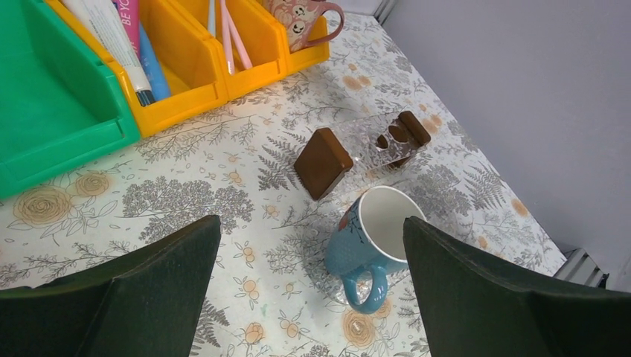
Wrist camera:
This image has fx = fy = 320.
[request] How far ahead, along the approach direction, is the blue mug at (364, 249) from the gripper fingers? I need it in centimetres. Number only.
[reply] 5.8
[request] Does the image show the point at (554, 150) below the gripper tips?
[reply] no
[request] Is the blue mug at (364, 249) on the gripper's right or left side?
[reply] right
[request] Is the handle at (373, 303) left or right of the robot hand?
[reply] right
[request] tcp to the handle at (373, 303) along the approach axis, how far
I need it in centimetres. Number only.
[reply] 1.5
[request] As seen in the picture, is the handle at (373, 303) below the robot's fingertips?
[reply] yes
